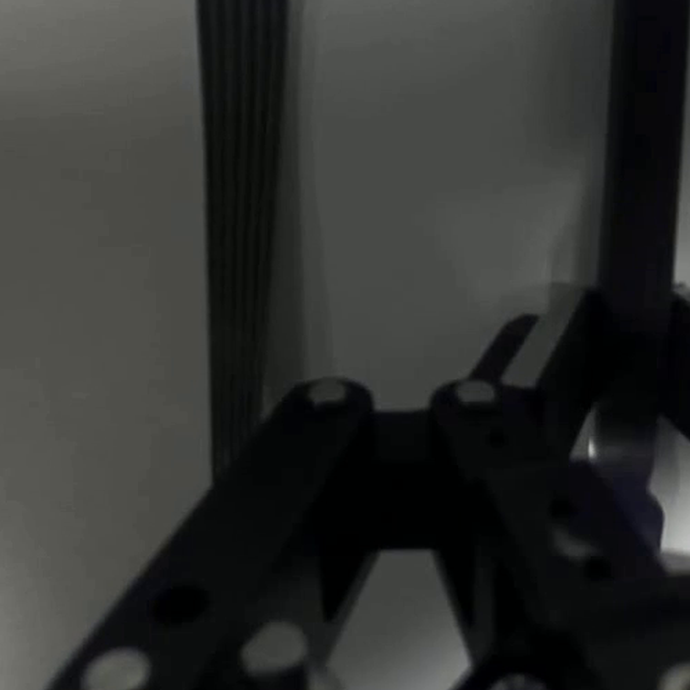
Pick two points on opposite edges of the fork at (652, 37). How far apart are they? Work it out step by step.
Actual span ≈ 1.2 cm
Opposite edges: (612, 35), (689, 39)
Span in the image = √((689 - 612)² + (39 - 35)²) = 77 px
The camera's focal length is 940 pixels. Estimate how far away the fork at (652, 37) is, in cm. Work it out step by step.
Depth = focal length × actual span / span in the image = 940 × 1.2 / 77 = 14.6 cm
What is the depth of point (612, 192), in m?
0.152
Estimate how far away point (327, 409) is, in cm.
12.4
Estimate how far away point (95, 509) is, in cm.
17.8
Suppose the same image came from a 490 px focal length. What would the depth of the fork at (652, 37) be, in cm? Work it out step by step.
Depth = focal length × actual span / span in the image = 490 × 1.2 / 77 = 7.6 cm
